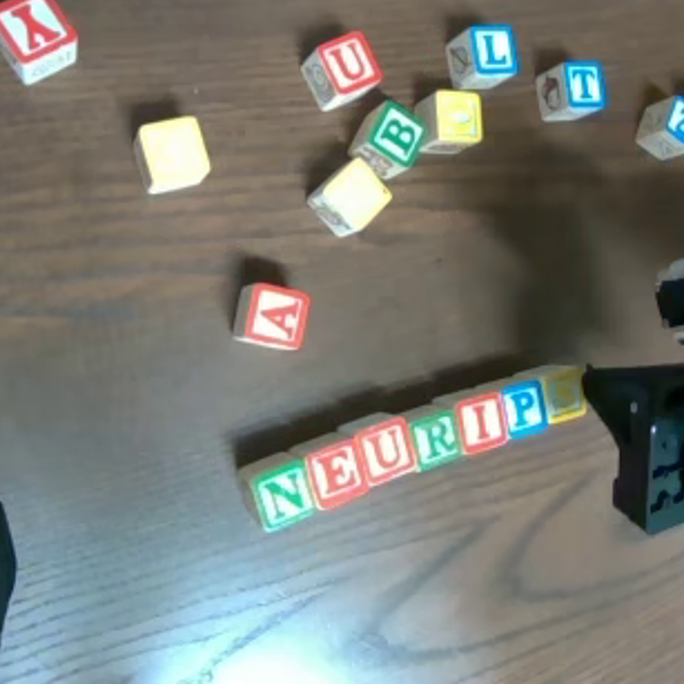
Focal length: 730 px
Estimate depth: the blue-faced cube at [571, 92]. Roughly is fine.

46 centimeters.

Width across the blue-faced cube at [571, 92], please. Roughly is fine.

4 centimeters.

How far is the yellow cube at [170, 152] from where the picture was taken? Roughly is fine.

36 centimeters.

Width across the yellow cube at [170, 152], please. Roughly is fine.

3 centimeters.

